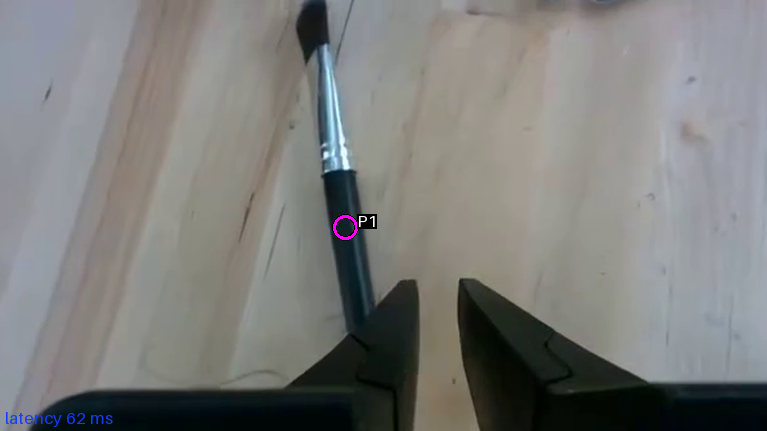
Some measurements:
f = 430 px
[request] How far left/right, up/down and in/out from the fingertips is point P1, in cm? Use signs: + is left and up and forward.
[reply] 3.0, 0.8, 3.7
